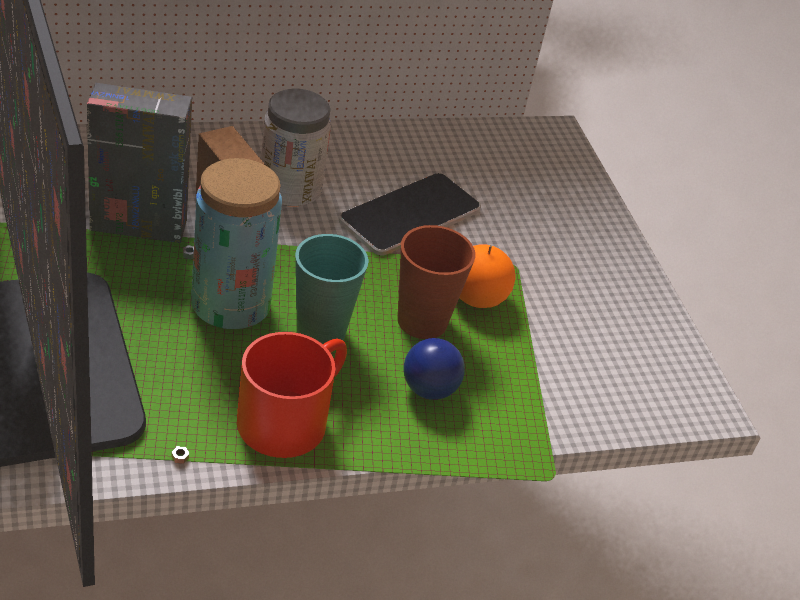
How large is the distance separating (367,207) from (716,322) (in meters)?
1.34

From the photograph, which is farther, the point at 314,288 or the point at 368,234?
the point at 368,234

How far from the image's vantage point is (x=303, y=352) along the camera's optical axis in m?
1.11

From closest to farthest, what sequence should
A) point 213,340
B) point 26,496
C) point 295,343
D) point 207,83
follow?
point 26,496 < point 295,343 < point 213,340 < point 207,83

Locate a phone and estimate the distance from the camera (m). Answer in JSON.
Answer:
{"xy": [408, 212], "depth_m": 1.356}

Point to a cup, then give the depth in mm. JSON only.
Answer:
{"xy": [323, 296], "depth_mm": 1136}

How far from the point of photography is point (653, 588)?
2.00 m

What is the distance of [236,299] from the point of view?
3.813 ft

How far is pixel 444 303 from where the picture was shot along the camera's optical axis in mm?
1188

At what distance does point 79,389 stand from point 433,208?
0.69m

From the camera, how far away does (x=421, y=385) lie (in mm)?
1135

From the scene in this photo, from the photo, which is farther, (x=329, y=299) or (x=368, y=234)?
(x=368, y=234)

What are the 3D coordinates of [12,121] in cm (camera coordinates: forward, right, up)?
(90.2, -28.0, 12.9)

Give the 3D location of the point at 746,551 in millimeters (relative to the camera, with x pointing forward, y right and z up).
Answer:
(2083, 578, -419)

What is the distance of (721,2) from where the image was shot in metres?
3.54

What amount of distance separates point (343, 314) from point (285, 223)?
0.20 metres

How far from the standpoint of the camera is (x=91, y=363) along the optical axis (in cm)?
112.3

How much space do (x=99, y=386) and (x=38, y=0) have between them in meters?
0.47

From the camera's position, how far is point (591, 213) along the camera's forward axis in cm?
142.0
